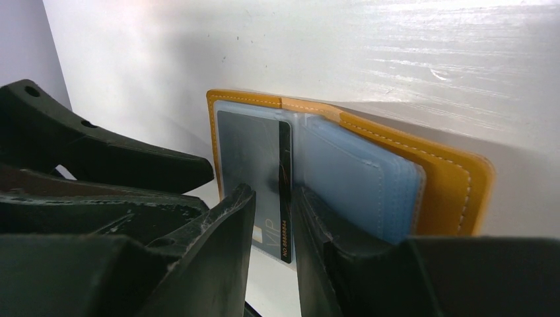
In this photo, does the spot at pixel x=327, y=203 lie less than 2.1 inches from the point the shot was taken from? no
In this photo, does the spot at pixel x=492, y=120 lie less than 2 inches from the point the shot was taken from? no
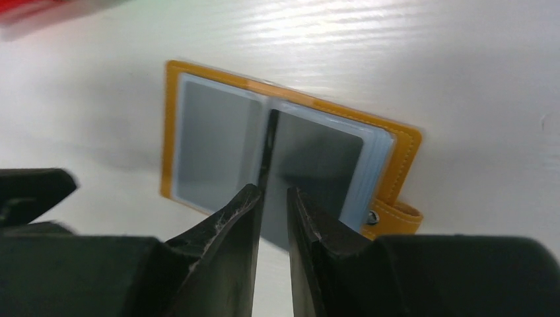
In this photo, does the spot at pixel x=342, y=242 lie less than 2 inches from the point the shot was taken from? no
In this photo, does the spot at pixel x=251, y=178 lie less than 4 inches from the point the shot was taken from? no
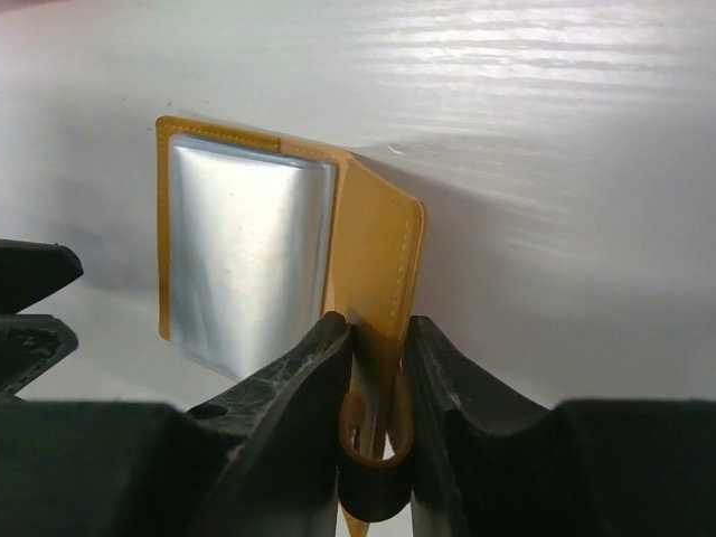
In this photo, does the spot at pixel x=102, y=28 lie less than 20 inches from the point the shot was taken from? yes
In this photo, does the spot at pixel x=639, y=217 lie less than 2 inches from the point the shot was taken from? no
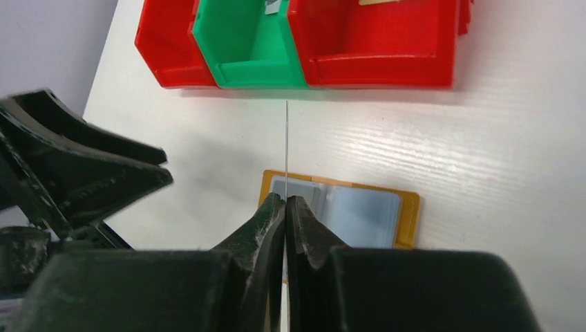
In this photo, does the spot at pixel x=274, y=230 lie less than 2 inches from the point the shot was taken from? no
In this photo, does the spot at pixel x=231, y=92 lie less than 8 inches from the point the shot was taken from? no
